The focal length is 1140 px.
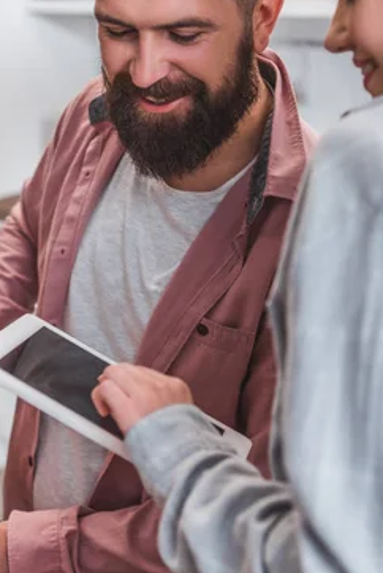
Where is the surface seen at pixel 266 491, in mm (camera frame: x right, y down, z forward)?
(49, 133, 753)

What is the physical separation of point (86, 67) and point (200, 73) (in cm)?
210

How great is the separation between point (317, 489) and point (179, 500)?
0.45 feet

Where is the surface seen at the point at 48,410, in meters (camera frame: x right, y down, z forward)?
(-0.14, 0.12, 1.09)

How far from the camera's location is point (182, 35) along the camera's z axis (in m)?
1.33

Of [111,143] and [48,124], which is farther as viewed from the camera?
[48,124]

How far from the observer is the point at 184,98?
4.50 ft

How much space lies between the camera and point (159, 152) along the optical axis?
141 cm

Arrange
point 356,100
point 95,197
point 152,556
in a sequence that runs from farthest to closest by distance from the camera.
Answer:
point 356,100
point 95,197
point 152,556

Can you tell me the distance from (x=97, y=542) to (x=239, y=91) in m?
0.57

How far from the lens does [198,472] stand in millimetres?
780

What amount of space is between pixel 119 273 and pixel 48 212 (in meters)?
0.20

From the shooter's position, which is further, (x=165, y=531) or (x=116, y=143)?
(x=116, y=143)

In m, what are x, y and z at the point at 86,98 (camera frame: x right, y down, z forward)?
(-0.15, -0.28, 1.67)

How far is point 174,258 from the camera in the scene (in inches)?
58.2

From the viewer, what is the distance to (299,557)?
68 centimetres

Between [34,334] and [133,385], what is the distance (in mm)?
381

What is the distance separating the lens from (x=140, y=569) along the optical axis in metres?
1.26

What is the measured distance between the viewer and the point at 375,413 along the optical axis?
0.65 metres

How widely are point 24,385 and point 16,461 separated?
21.9 inches

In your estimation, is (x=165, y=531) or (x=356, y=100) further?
(x=356, y=100)

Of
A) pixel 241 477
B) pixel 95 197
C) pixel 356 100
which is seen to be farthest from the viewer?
pixel 356 100

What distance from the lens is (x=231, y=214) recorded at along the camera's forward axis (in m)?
1.38
